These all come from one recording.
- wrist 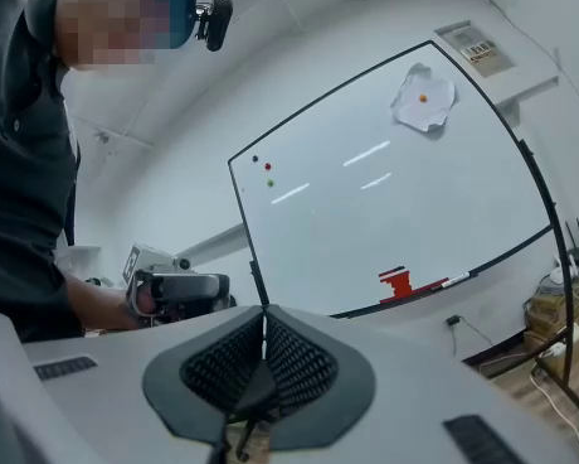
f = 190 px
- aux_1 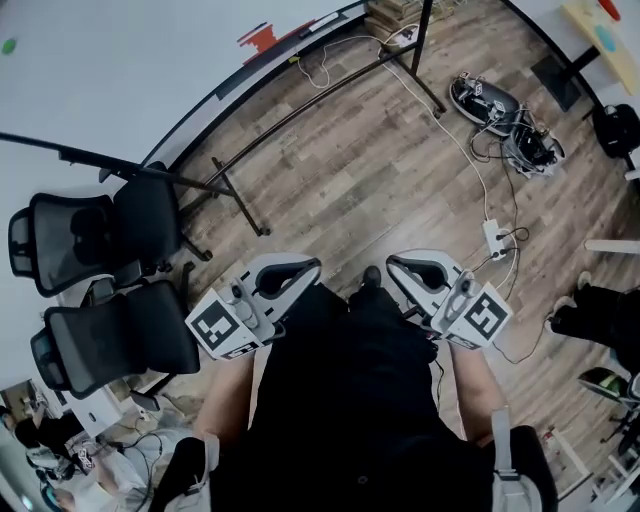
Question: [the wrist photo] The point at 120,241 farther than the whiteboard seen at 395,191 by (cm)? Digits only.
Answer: 177.2

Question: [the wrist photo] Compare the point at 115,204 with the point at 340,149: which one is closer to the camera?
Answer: point at 340,149

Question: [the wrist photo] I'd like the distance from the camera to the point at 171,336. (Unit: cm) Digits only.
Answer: 6.6

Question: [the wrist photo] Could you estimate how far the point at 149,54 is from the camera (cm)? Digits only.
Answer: 101.5

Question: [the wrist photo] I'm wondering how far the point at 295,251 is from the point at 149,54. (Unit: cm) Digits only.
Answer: 210.2

